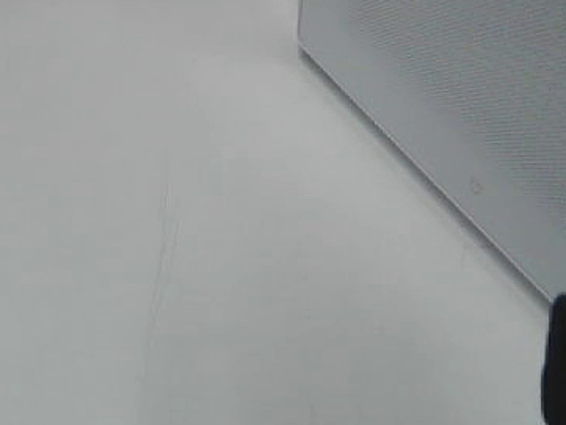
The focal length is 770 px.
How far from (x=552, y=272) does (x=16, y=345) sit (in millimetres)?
279

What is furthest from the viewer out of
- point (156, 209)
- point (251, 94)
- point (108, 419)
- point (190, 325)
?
point (251, 94)

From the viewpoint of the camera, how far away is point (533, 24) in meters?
0.343

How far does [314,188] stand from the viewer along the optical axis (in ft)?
1.537

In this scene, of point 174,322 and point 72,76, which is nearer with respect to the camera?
point 174,322

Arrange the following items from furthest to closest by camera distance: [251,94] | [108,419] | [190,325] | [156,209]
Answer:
[251,94]
[156,209]
[190,325]
[108,419]

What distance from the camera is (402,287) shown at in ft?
1.406

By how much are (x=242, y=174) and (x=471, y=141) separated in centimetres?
13.7

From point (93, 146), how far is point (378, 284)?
19.8 centimetres

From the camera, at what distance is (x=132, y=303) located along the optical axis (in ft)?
1.363

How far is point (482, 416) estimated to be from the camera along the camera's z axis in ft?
1.265

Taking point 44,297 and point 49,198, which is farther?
point 49,198

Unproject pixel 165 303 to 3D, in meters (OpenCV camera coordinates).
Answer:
(-0.063, 0.049, 0.416)

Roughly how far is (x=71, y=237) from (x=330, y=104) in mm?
190

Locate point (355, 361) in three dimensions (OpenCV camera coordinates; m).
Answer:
(0.036, 0.076, 0.401)

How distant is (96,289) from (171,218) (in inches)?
2.40

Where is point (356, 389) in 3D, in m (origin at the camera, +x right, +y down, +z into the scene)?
(0.036, 0.087, 0.391)

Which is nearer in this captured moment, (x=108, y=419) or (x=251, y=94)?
(x=108, y=419)

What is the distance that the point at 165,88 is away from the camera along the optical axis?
20.41 inches

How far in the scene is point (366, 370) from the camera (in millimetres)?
397

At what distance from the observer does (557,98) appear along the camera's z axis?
35.0 cm

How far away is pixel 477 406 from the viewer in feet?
1.276

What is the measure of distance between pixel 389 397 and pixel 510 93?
15.9cm
